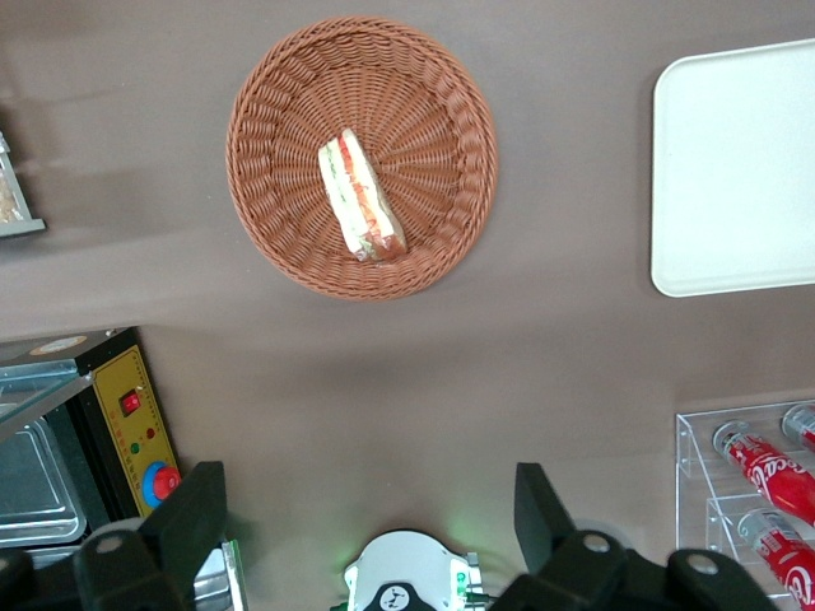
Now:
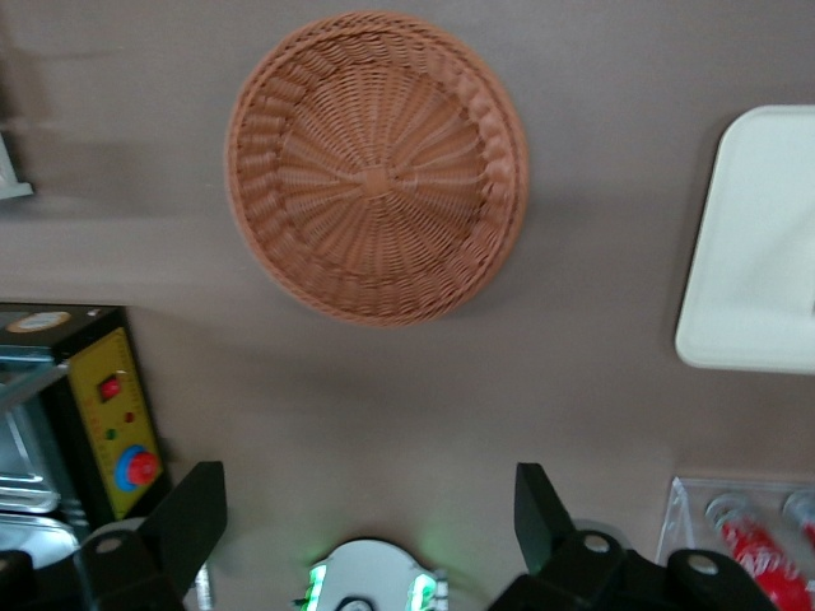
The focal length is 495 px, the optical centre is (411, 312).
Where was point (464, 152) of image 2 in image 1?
[436, 131]
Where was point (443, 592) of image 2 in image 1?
[476, 579]
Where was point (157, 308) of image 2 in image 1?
[168, 323]
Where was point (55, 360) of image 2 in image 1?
[79, 372]
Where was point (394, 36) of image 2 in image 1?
[363, 35]
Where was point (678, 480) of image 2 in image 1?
[681, 417]
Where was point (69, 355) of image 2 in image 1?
[91, 368]
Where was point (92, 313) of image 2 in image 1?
[108, 333]
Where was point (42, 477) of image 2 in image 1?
[70, 502]
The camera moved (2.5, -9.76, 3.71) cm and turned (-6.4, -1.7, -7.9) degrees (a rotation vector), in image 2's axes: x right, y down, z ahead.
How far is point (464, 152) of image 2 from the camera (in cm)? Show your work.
Same point in image 1: (436, 131)
Lens distortion: small
With the camera's turn undone = (436, 131) rotated by (6.4, 1.7, 7.9) degrees = (482, 72)
Shift in y = 72 − 152 = -80 px
Pixels from centre = 72 − 312 = -240 px
Depth = (focal length × move down − pixels from centre × move ahead) / shift = (495 × (-9.76) − (-240) × 3.71) / (-80) = (-4831.2 − (-890.4)) / (-80) = -3940.8 / (-80) = 49.3 cm
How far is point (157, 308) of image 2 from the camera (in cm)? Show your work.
Same point in image 1: (168, 323)
Lens distortion: small
With the camera's turn undone = (168, 323) rotated by (6.4, 1.7, 7.9) degrees = (189, 236)
Shift in y = 236 − 308 = -72 px
Pixels from centre = 236 − 312 = -76 px
Depth = (focal length × move down − pixels from centre × move ahead) / shift = (495 × (-9.76) − (-76) × 3.71) / (-72) = (-4831.2 − (-281.96)) / (-72) = -4549.24 / (-72) = 63.2 cm
